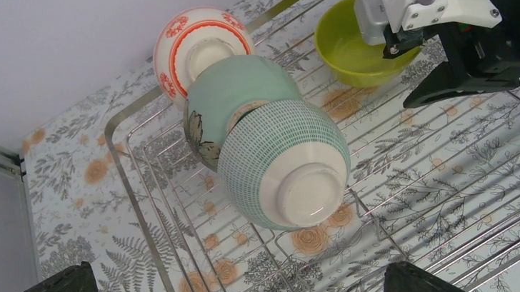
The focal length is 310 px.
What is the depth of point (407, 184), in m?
0.34
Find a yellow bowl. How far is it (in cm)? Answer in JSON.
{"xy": [353, 58], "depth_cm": 37.8}
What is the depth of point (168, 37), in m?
0.30
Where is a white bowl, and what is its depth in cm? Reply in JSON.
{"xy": [204, 36], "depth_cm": 28.9}
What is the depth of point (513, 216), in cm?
29.7
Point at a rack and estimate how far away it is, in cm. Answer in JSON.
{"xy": [433, 208], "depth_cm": 32.1}
